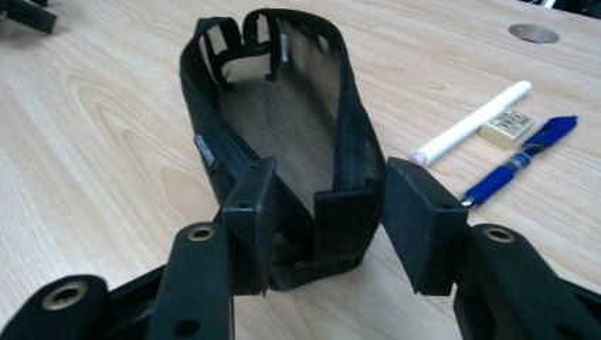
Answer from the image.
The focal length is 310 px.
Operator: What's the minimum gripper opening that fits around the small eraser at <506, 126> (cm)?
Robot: 2.1cm
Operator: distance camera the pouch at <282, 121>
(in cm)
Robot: 24.5cm
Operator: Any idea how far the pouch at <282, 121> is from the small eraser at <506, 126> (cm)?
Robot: 16.4cm
